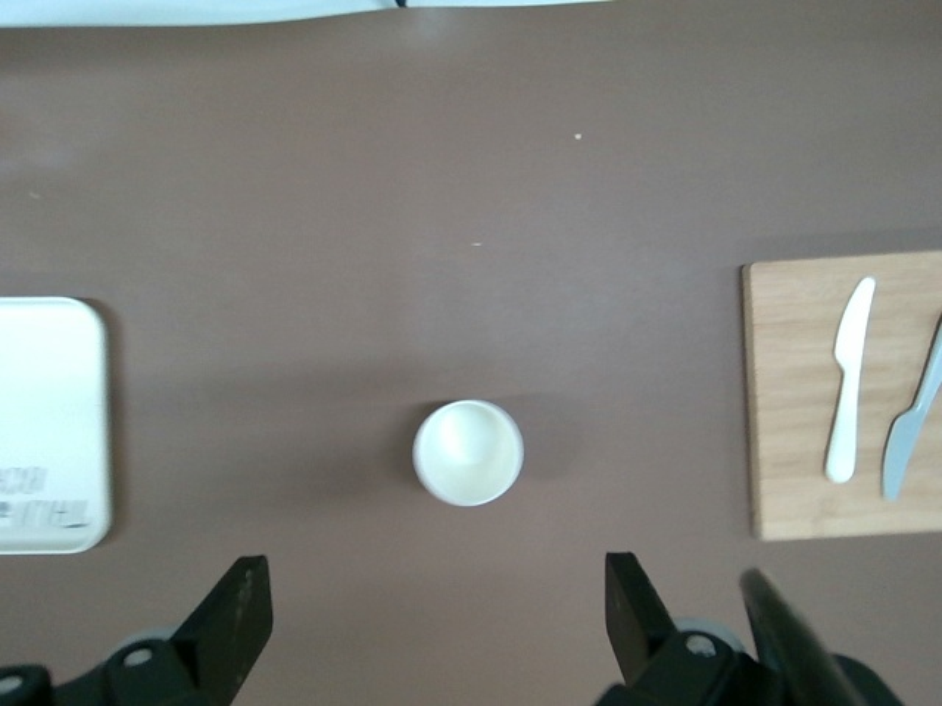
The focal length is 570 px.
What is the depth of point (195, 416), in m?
0.493
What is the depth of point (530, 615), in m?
0.500
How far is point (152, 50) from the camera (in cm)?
48.3
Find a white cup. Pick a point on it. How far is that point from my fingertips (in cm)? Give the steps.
Where the fingertips would meet: pixel (436, 562), depth ~ 16.4 cm
White cup: pixel (468, 444), depth ~ 45.9 cm
Ahead = object depth - fingertip depth = 45.9 - 16.4 = 29.5 cm
Right of the fingertips ~ 0.6 cm
Down from the fingertips ~ 1.2 cm
Total distance = sqrt(ahead**2 + right**2 + down**2) = sqrt(29.5**2 + 0.6**2 + 1.2**2) = 29.5 cm
